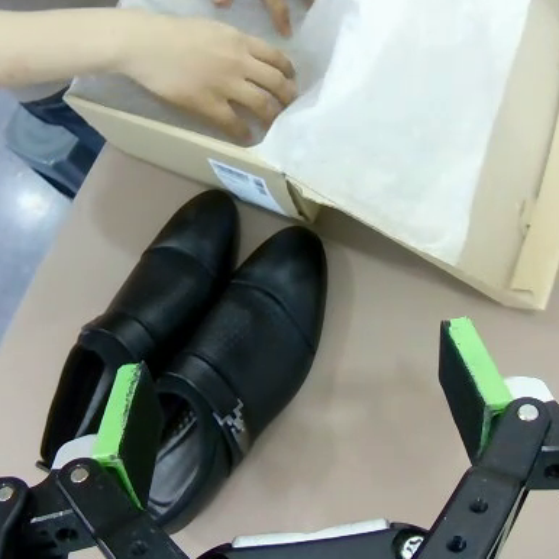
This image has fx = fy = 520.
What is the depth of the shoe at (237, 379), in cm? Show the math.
Real size ≈ 8.8 cm
Endpoints: (188, 344), (280, 410)
Size in the image = √((280 − 188)² + (410 − 344)²) = 113 px
Distance = focal length × real size / size in the image = 520 × 8.8 / 113 = 40.5 cm
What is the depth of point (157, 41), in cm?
36.7
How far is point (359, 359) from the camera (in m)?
0.405
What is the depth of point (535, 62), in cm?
41.9
